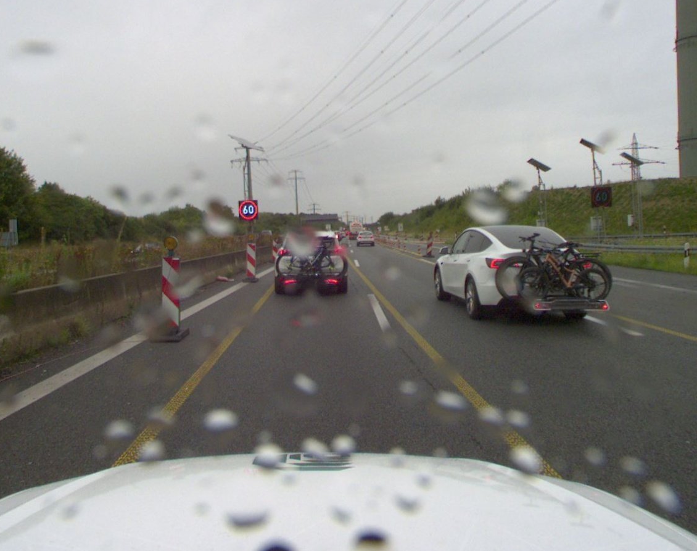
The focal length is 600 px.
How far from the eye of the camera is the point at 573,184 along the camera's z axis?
76766 millimetres

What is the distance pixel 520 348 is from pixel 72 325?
6282 mm

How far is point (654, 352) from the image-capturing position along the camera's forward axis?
7561 mm

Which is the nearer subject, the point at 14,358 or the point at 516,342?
the point at 14,358

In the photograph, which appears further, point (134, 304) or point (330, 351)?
point (134, 304)

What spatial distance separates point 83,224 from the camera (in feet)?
230

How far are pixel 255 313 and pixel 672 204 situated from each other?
2331 inches

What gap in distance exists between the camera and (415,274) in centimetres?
2086

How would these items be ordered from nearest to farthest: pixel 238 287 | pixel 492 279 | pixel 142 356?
pixel 142 356 → pixel 492 279 → pixel 238 287

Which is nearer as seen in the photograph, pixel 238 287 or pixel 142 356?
pixel 142 356

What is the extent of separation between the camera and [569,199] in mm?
74270

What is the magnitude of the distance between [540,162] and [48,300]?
39.5 meters

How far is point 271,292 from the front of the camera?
50.3ft

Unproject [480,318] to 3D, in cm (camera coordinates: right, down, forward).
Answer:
(204, 65, 991)

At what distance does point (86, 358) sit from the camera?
282 inches

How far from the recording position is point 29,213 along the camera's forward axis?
62945mm

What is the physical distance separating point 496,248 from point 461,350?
8.68 feet

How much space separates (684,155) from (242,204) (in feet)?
204

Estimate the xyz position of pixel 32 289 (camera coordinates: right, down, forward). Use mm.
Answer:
(-4351, 183, 7838)

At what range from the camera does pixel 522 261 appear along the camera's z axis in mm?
8754

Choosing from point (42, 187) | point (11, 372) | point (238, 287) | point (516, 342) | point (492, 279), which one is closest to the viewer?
point (11, 372)

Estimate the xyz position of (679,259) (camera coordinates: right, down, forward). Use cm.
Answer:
(1243, -70, 2414)

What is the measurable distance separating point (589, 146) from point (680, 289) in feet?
74.0
